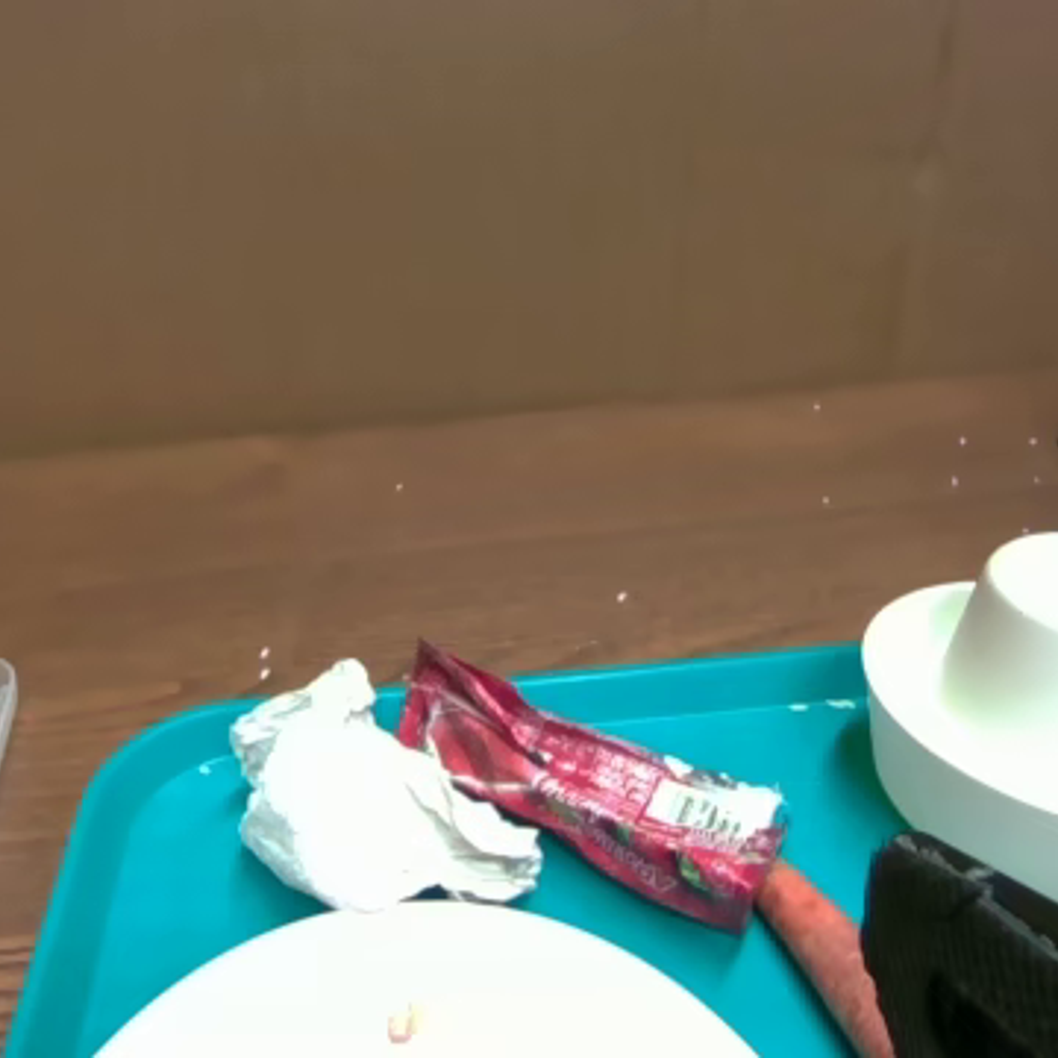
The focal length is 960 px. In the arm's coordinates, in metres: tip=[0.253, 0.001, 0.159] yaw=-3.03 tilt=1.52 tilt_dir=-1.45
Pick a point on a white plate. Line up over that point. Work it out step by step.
White plate: at (518, 985)
Spot straight below the gripper: below the picture
Error right in the picture ~ 0.018 m
Error up in the picture ~ 0.093 m
Picture right, in the arm's axes = (cos(yaw), sin(yaw)) = (cos(-3.03), sin(-3.03)) = (-0.994, -0.111)
Picture up, in the arm's axes = (-sin(yaw), cos(yaw)) = (0.111, -0.994)
Move = error right * picture right + error up * picture up = 0.018 * (-0.994, -0.111) + 0.093 * (0.111, -0.994) = (-0.008, -0.094) m
Goal = tip + move = (0.253, 0.001) + (-0.008, -0.094) = (0.245, -0.093) m
Length of the move = sqrt((-0.008)**2 + (-0.094)**2) = 0.094 m
Lined up already (within 0.02 m)? 0.094 >= 0.02, so no
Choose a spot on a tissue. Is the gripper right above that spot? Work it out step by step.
Tissue: at (362, 827)
Spot straight below the gripper: below the picture
Error right in the picture ~ -0.024 m
Error up in the picture ~ 0.137 m
Picture right, in the arm's axes = (cos(yaw), sin(yaw)) = (cos(-3.03), sin(-3.03)) = (-0.994, -0.111)
Picture up, in the arm's axes = (-sin(yaw), cos(yaw)) = (0.111, -0.994)
Move = error right * picture right + error up * picture up = -0.024 * (-0.994, -0.111) + 0.137 * (0.111, -0.994) = (0.039, -0.134) m
Goal = tip + move = (0.253, 0.001) + (0.039, -0.134) = (0.292, -0.133) m
Length of the move = sqrt(0.039**2 + (-0.134)**2) = 0.140 m
Lined up (within 0.02 m)? 0.140 >= 0.02, so no
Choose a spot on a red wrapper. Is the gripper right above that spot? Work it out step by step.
Red wrapper: at (668, 824)
Spot straight below the gripper: below the picture
Error right in the picture ~ 0.070 m
Error up in the picture ~ 0.149 m
Picture right, in the arm's axes = (cos(yaw), sin(yaw)) = (cos(-3.03), sin(-3.03)) = (-0.994, -0.111)
Picture up, in the arm's axes = (-sin(yaw), cos(yaw)) = (0.111, -0.994)
Move = error right * picture right + error up * picture up = 0.070 * (-0.994, -0.111) + 0.149 * (0.111, -0.994) = (-0.053, -0.156) m
Goal = tip + move = (0.253, 0.001) + (-0.053, -0.156) = (0.200, -0.155) m
Length of the move = sqrt((-0.053)**2 + (-0.156)**2) = 0.165 m
Lined up (within 0.02 m)? 0.165 >= 0.02, so no
